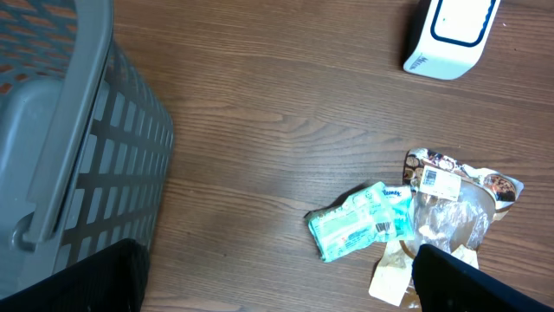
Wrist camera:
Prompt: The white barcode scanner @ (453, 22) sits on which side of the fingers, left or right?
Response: right

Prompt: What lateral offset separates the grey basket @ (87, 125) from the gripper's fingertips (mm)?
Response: 105 left

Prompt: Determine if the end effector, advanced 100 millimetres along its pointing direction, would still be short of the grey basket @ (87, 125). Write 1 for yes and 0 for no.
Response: 0

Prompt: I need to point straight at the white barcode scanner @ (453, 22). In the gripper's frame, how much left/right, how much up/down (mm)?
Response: 235 right, 70 up

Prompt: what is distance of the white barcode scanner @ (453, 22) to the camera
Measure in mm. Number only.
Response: 375

